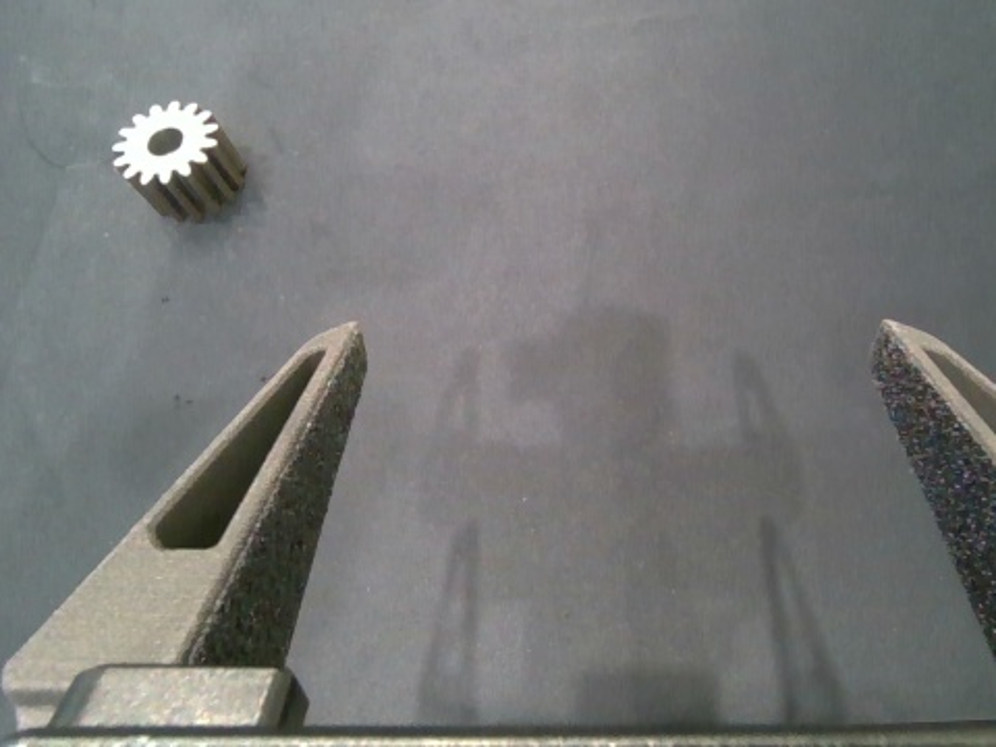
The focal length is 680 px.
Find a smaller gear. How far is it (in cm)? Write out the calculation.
Location: (181, 164)
Edge pixels: (142, 194), (218, 127)
Apparent span = √((218 − 142)² + (194 − 127)²) = 101 px
Physical span ≈ 4.0 cm
Depth = focal length × physical span ÷ apparent span = 680 × 4.0 ÷ 101 = 26.9 cm
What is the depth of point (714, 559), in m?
0.221
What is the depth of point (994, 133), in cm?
28.5
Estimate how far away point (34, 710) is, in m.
0.064
